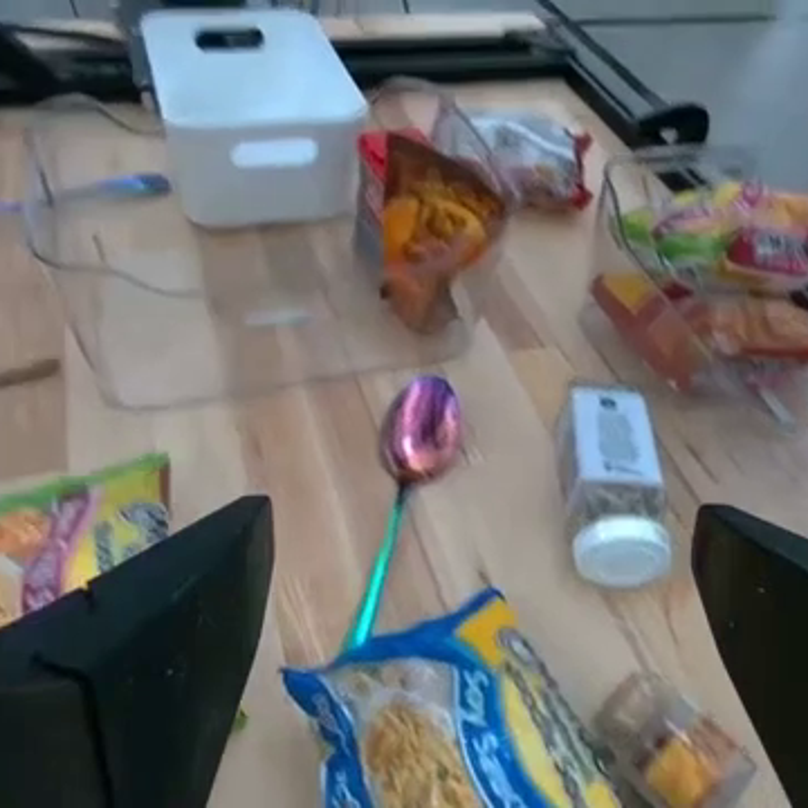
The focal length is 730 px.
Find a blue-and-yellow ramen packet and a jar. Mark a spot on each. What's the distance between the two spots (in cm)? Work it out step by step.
Blue-and-yellow ramen packet: at (447, 726), depth ≈ 26.2 cm
Jar: at (611, 474), depth ≈ 35.8 cm
Gap in the image plane ≈ 11.7 cm
Depth gap = 35.8 − 26.2 = 9.6 cm
Distance = √(gap in the image plane² + depth gap²) = √(11.7² + 9.6²) = 15.1 cm
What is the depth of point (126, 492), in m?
0.342
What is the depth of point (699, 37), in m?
3.421
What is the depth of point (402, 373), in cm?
45.1
